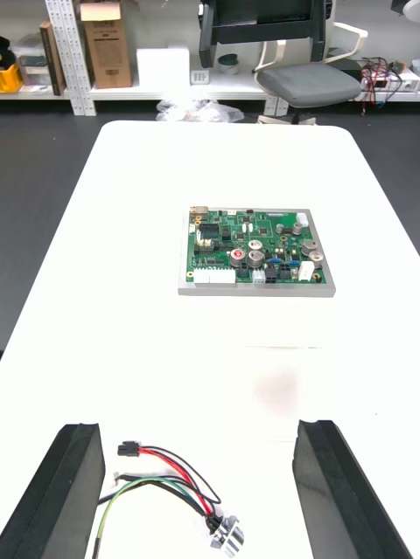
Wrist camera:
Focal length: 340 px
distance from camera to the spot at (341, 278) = 0.634 m
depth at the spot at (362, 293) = 0.611 m
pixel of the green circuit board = (255, 251)
